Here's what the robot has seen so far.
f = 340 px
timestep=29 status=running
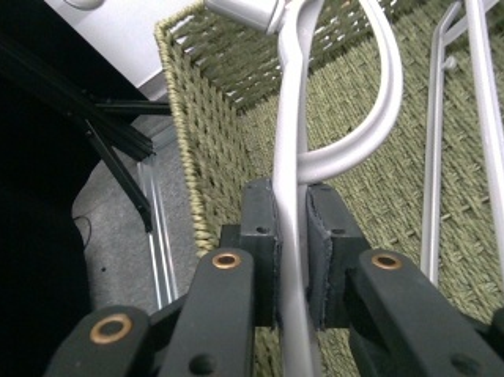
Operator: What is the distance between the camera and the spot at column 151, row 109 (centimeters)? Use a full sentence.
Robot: The spot at column 151, row 109 has a depth from the camera of 122.3 cm.
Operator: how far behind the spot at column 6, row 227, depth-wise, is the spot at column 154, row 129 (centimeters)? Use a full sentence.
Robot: The depth gap between the spot at column 6, row 227 and the farther spot at column 154, row 129 is 39.9 cm.
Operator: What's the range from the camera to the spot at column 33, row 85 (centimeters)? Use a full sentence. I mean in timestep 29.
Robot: Measured from the camera, the spot at column 33, row 85 is 97.1 cm away.
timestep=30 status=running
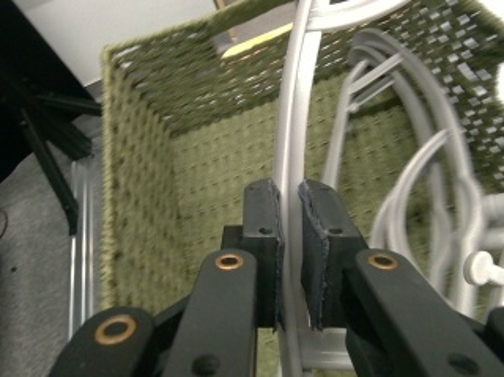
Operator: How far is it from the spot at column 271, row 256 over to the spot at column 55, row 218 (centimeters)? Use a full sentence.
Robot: The spot at column 55, row 218 lies at a distance from the spot at column 271, row 256 of about 131.0 cm.
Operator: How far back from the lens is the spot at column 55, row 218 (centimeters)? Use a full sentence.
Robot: Seen from the camera, the spot at column 55, row 218 lies at a depth of 118.9 cm.
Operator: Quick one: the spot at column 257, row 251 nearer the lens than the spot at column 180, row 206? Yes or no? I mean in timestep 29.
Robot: Yes.
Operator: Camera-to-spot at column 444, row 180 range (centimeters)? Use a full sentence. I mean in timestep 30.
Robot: As far as I can tell, the spot at column 444, row 180 is 23.0 cm from the camera.
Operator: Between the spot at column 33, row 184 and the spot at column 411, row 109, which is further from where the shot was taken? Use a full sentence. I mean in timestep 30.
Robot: When the spot at column 411, row 109 and the spot at column 33, row 184 are compared by camera distance, the farther is the spot at column 33, row 184.
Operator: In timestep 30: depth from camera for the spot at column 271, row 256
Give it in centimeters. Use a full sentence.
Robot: Looking through the camera, the spot at column 271, row 256 is about 7.9 cm away.
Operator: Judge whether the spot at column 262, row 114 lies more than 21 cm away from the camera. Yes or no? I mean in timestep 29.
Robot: Yes.
